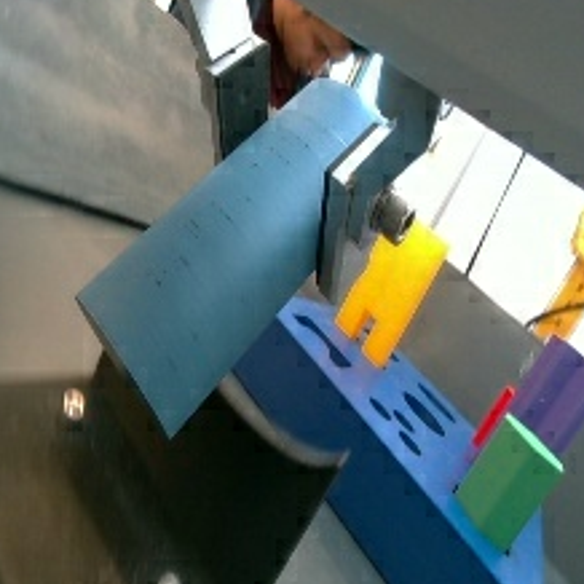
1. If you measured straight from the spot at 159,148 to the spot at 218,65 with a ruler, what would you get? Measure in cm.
33.7 cm
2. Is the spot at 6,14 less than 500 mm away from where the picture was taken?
Yep
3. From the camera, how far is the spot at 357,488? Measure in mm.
266 mm
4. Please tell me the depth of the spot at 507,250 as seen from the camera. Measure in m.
1.671 m
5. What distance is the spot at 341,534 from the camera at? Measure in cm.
26.1 cm
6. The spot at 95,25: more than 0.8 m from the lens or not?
Nope
